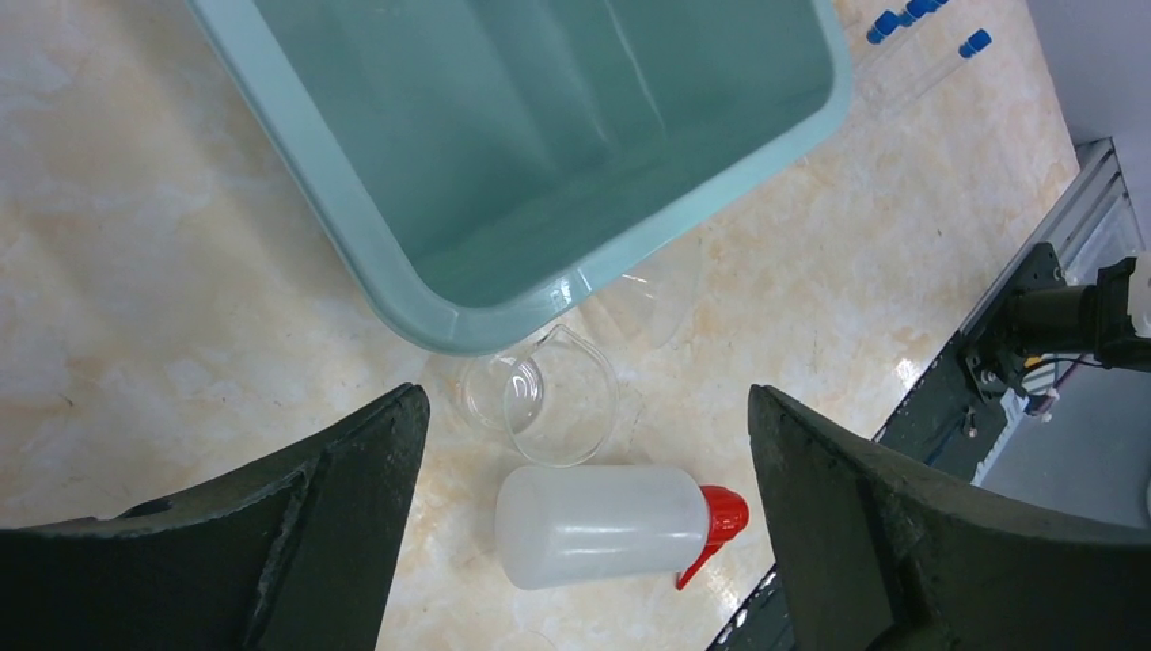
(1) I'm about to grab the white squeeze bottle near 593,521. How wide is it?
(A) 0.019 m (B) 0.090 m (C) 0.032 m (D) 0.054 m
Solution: D
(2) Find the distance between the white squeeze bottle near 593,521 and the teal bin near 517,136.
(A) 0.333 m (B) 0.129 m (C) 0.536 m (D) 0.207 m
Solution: D
